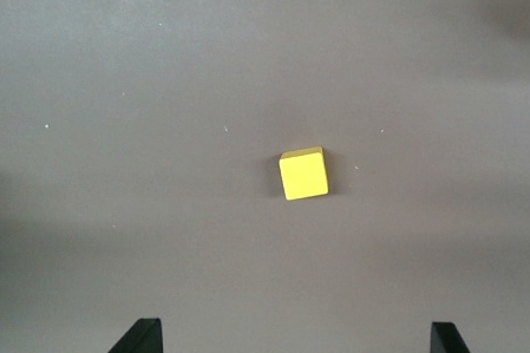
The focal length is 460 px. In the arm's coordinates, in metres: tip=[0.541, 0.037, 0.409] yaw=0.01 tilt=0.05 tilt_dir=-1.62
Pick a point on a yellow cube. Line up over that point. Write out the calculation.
Yellow cube: pixel (302, 165)
Where the gripper would land: (319, 165)
Offset right in the image ≈ -0.020 m
Offset up in the image ≈ -0.001 m
Image right, in the arm's axes = (cos(yaw), sin(yaw)) = (cos(0.01), sin(0.01)) = (1.000, 0.010)
Image up, in the arm's axes = (-sin(yaw), cos(yaw)) = (-0.010, 1.000)
Move = offset right · image right + offset up · image up = -0.020 · (1.000, 0.010) + (-0.001) · (-0.010, 1.000) = (-0.020, -0.001) m
Target = tip + move = (0.541, 0.037) + (-0.020, -0.001) = (0.521, 0.036) m
Distance to move = √((-0.020)² + (-0.001)²) = 0.02002 m
Lined up before the move (within 0.02 m)? 0.02002 ≥ 0.02, so no
